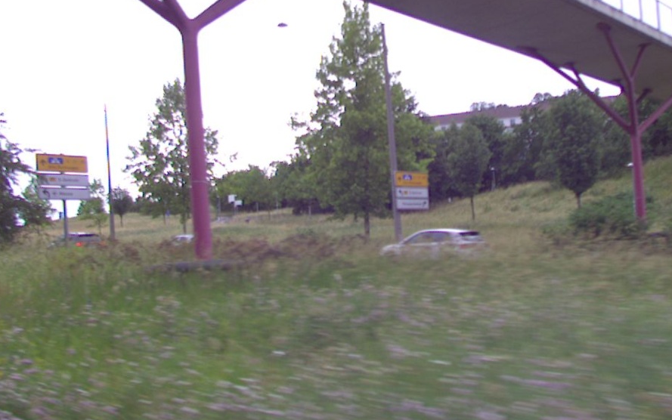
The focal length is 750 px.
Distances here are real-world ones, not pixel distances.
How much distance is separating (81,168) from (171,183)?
2218 centimetres

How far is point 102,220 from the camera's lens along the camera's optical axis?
67.6 meters

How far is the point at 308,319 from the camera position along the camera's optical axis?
6916 millimetres

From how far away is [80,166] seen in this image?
3140cm

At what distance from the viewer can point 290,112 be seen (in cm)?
3918

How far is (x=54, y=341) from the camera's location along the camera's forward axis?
319 inches

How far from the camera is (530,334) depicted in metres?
5.47

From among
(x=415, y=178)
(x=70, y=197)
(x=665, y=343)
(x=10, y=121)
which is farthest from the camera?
(x=415, y=178)

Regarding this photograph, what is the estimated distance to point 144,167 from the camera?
56.3 meters

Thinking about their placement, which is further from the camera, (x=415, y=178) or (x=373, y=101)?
(x=373, y=101)

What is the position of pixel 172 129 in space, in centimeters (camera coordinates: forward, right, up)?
(5523, -1162, 561)

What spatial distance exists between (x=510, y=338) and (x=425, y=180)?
30354 millimetres

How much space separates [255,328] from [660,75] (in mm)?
27770

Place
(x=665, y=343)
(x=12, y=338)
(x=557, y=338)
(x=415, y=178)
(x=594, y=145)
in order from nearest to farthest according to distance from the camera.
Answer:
(x=665, y=343) → (x=557, y=338) → (x=12, y=338) → (x=415, y=178) → (x=594, y=145)

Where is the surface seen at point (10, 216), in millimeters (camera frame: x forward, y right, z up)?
(28019, -11687, -243)

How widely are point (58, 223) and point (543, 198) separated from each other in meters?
47.2

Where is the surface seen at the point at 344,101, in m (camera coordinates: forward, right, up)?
(38.96, 0.51, 5.42)

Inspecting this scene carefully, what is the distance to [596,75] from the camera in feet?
96.6

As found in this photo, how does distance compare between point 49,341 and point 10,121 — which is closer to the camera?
point 49,341

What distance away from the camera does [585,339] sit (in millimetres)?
5156

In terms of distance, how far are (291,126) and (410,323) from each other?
109 feet

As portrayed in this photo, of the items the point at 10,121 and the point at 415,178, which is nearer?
the point at 10,121

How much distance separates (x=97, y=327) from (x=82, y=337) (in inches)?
21.6
